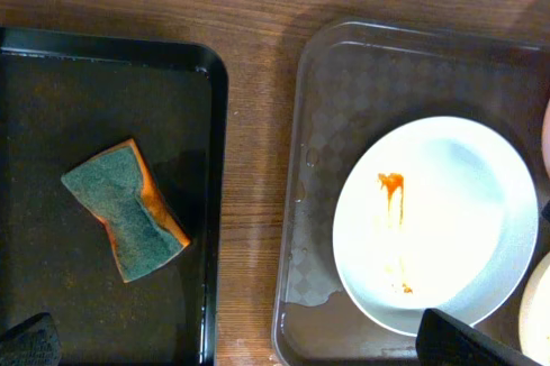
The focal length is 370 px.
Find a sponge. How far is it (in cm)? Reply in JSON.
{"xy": [110, 183], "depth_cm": 25.9}
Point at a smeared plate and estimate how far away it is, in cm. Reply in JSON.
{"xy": [433, 245], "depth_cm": 32.9}
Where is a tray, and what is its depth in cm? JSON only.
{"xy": [45, 95], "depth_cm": 27.4}
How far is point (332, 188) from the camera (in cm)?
31.3
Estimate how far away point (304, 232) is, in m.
0.313
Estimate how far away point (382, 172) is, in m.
0.314
